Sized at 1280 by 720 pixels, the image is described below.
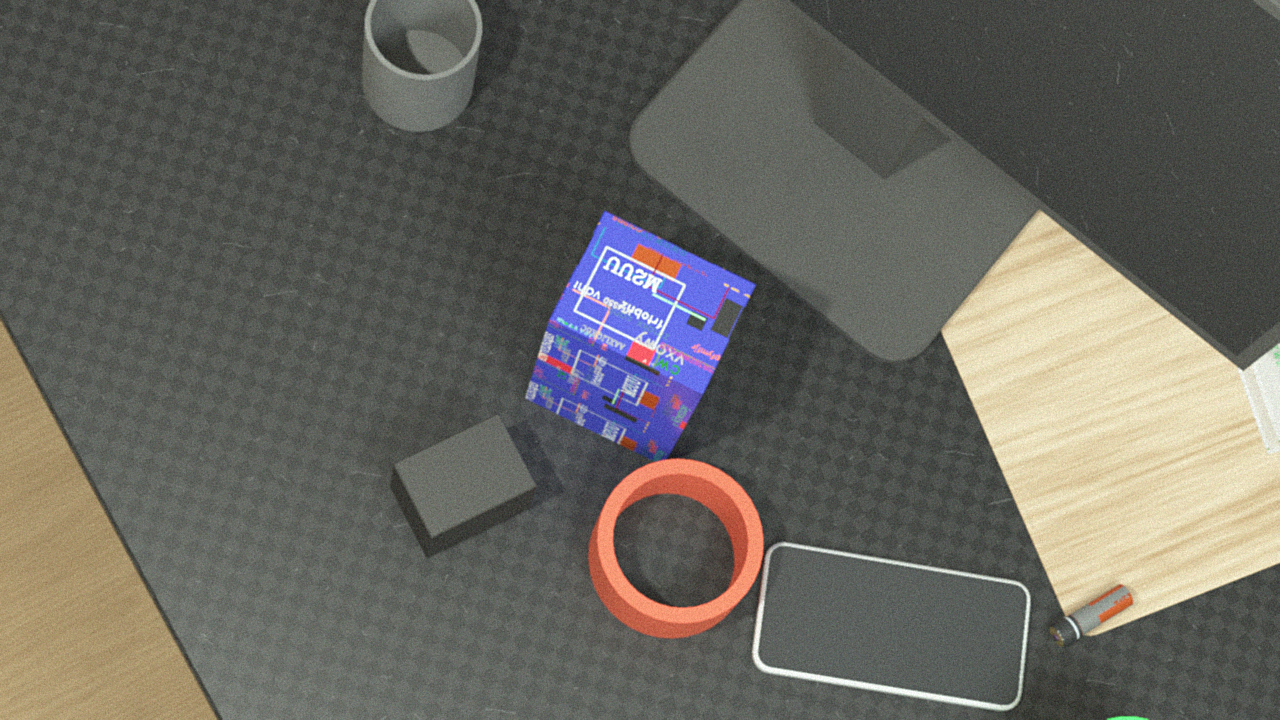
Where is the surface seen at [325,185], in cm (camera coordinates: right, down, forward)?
(-18.4, -10.2, 150.5)

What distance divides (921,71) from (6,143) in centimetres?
53.0

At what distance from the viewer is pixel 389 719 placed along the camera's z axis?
1423 millimetres

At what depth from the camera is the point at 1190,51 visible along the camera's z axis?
118.8cm

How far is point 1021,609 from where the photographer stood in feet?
4.848

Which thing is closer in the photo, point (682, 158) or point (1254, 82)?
point (1254, 82)

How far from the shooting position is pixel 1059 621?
147.6cm

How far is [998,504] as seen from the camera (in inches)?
59.14

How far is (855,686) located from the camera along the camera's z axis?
1.457 meters

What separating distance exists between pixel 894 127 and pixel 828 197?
7.4 centimetres

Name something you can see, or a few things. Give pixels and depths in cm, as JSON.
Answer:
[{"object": "battery", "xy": [1091, 615], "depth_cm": 147.5}, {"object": "phone", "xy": [891, 627], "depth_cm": 146.5}]

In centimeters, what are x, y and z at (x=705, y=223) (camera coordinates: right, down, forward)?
(3.9, -8.1, 152.4)

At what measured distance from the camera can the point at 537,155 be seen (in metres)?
1.527

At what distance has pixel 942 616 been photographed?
4.825 feet

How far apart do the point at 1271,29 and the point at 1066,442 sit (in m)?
0.433

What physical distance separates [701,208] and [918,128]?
139mm

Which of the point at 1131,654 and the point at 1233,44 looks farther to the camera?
the point at 1131,654
